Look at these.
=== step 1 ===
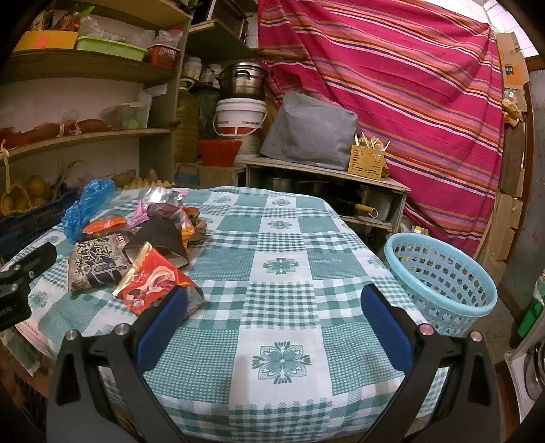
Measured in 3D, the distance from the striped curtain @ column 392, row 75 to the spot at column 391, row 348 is 1428 mm.
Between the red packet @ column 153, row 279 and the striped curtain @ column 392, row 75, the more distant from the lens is the striped curtain.
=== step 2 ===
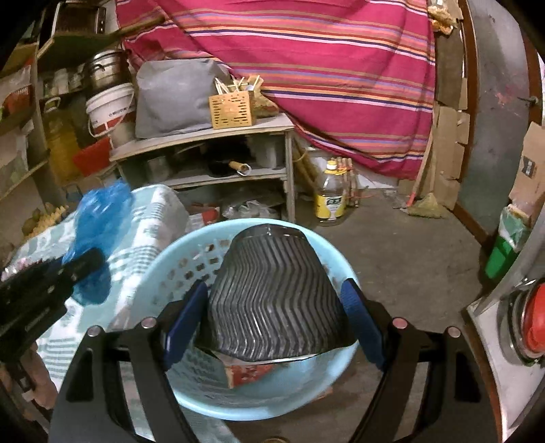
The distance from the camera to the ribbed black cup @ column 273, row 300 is 96 mm.
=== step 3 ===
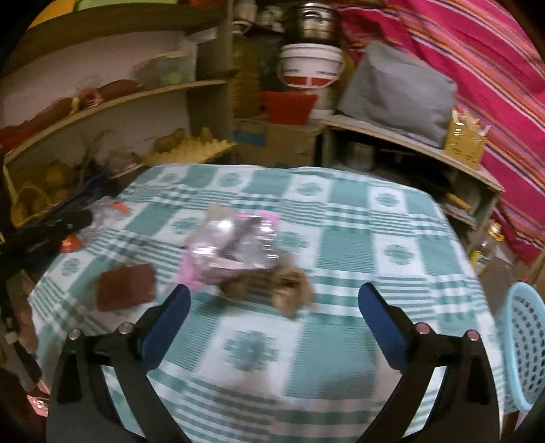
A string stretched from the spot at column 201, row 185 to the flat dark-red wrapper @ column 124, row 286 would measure 259 mm.
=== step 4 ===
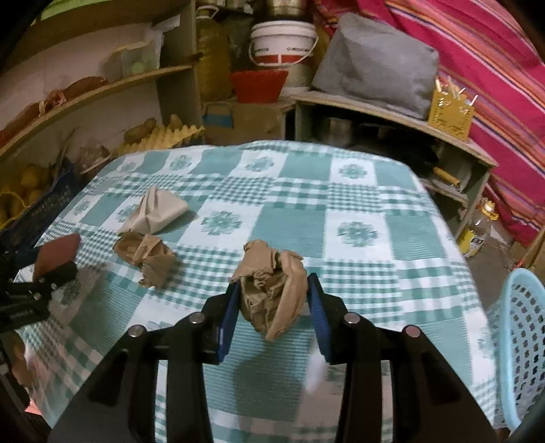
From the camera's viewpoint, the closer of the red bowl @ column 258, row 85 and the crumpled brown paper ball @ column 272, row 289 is the crumpled brown paper ball.
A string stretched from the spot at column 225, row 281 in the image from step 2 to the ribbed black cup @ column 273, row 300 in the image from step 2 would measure 29 mm.
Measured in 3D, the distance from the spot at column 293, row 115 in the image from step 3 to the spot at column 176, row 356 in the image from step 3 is 792 mm.
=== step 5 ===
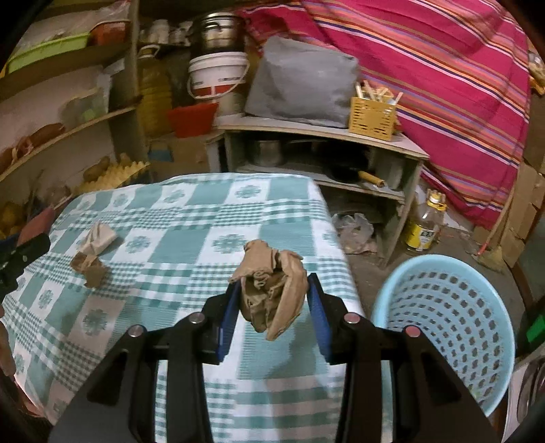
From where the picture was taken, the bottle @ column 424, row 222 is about 838 mm away.
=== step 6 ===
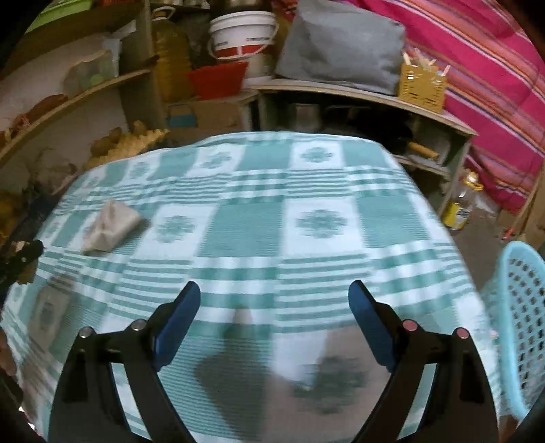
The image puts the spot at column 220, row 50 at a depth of 645 mm.
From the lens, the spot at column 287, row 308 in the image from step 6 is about 147 mm away.
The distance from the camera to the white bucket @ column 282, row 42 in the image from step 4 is 629 mm.
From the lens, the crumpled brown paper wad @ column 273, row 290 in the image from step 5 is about 97 mm away.
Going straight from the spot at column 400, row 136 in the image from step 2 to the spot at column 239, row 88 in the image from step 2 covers 966 mm.
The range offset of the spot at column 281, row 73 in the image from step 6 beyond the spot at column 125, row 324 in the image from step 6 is 586 mm.
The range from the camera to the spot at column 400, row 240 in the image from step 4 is 215 mm.
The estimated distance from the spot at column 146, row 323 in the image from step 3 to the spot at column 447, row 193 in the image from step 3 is 855 mm.
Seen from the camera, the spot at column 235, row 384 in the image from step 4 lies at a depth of 115 mm.
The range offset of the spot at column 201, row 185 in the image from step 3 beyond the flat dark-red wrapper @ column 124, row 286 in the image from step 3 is 206 mm.
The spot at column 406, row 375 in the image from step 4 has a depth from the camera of 45 mm.
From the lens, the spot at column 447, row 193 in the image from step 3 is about 563 mm away.
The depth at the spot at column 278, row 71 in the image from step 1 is 1110 mm.
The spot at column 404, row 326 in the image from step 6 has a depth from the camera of 67 mm.
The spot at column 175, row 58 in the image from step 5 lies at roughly 765 mm from the camera.
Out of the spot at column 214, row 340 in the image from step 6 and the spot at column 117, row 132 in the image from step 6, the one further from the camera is the spot at column 117, row 132 in the image from step 6.
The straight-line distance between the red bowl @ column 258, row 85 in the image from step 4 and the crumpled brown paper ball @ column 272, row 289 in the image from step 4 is 738 mm.
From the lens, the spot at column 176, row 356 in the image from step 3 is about 153 mm away.
